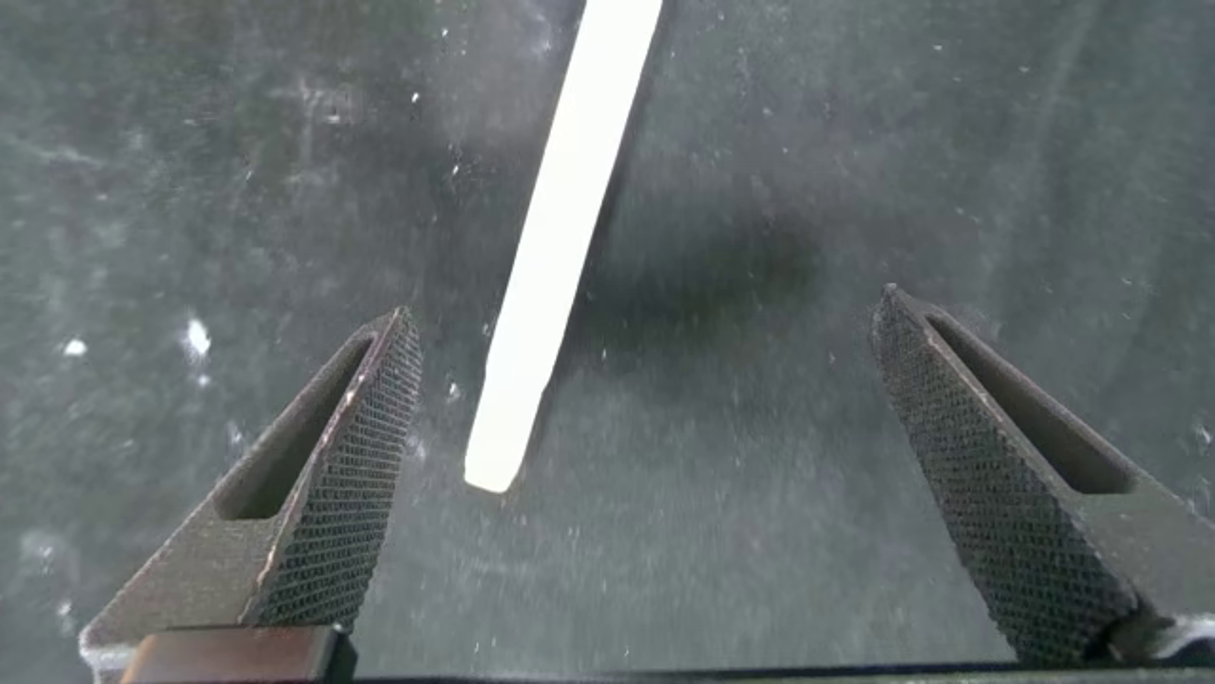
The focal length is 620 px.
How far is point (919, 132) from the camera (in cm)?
14.9
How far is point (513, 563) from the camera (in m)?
0.173
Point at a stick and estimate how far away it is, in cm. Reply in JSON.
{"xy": [560, 227], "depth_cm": 14.8}
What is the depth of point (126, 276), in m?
0.164
